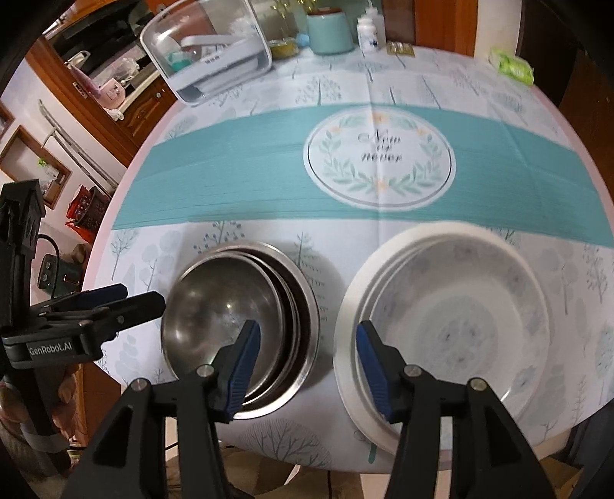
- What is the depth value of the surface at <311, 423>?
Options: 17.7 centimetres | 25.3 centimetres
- 17.7 centimetres
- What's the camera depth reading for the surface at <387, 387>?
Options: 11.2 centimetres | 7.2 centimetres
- 7.2 centimetres
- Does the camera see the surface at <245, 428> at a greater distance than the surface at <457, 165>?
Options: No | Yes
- No
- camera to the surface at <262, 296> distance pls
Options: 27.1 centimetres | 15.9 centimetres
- 15.9 centimetres
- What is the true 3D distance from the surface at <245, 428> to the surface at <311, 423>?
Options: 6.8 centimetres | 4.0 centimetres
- 6.8 centimetres
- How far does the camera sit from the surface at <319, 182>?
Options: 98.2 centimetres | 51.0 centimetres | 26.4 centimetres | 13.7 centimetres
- 26.4 centimetres
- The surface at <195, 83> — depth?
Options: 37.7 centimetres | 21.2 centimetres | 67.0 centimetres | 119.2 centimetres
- 37.7 centimetres
